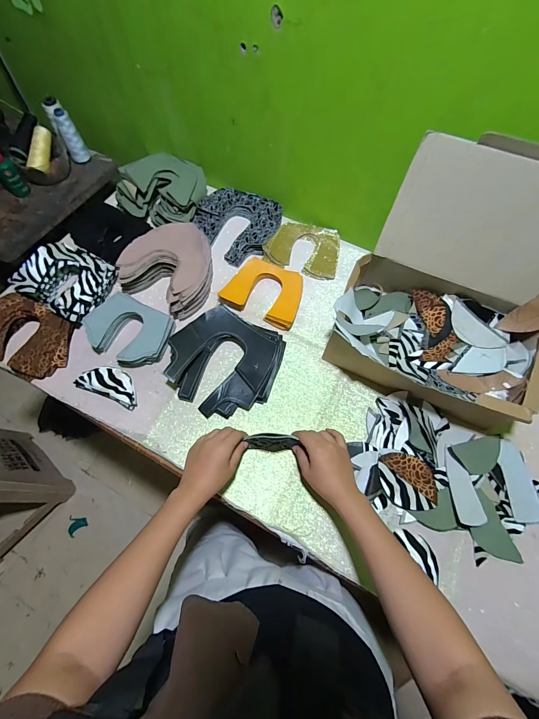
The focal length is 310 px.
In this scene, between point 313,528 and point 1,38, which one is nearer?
point 313,528

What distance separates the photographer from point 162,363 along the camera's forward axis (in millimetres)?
592

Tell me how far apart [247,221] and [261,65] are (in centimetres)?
26.5

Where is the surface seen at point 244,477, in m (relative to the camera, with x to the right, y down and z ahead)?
(-0.041, 0.194, 0.515)

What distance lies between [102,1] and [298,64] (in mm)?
392

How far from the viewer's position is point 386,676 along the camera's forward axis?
1.211 ft

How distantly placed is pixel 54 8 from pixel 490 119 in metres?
0.833

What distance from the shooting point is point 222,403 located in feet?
1.816

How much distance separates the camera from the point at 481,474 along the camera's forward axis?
50.9 cm

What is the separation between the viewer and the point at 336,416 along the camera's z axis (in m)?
0.558

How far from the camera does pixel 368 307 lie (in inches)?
25.05

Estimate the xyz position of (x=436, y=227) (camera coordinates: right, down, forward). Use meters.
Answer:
(0.283, -0.223, 0.531)

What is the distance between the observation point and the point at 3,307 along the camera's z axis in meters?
0.585

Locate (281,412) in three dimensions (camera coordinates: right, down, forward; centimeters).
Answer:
(2.1, 9.5, 56.1)

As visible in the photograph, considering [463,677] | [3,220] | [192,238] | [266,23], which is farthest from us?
[3,220]

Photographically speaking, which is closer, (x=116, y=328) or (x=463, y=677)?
(x=463, y=677)

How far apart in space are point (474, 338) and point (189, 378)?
0.512 meters

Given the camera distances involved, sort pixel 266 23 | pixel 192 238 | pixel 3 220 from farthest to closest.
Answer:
pixel 3 220
pixel 192 238
pixel 266 23

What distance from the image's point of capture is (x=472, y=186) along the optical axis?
1.602 feet

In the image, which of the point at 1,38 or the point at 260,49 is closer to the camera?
the point at 260,49

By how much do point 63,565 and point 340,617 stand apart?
42.57 inches

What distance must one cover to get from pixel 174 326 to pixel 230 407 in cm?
20.3

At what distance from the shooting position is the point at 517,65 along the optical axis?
38.6cm
